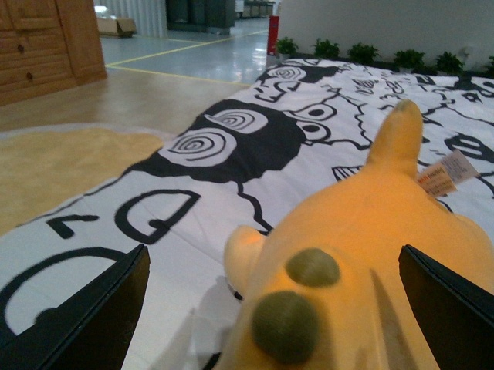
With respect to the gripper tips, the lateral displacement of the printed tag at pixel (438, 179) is twelve centimetres to the right.
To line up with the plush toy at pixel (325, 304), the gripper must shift right.
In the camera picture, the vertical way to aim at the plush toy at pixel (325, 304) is down.
